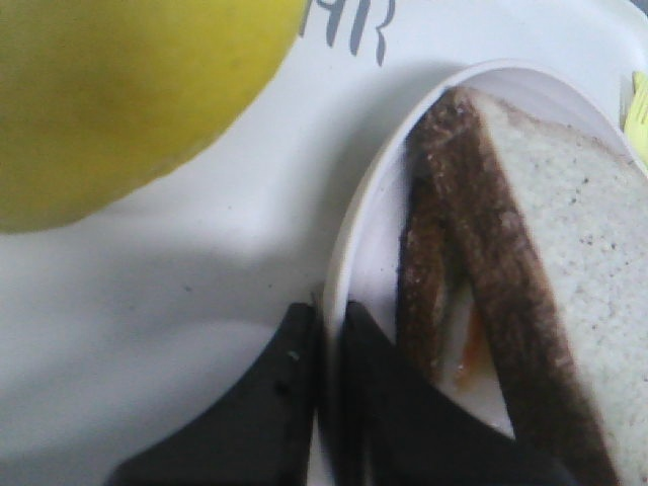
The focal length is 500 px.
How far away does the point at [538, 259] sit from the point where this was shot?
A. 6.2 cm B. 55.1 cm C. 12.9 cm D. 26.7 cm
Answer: C.
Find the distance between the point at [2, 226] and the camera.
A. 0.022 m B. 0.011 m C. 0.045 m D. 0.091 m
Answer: D.
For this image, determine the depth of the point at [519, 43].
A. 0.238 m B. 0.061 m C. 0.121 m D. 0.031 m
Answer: A.
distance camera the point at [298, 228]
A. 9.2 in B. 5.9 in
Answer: B.
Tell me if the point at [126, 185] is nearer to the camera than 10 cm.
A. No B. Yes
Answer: B.
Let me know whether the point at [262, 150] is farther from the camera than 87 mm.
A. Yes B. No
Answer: A.
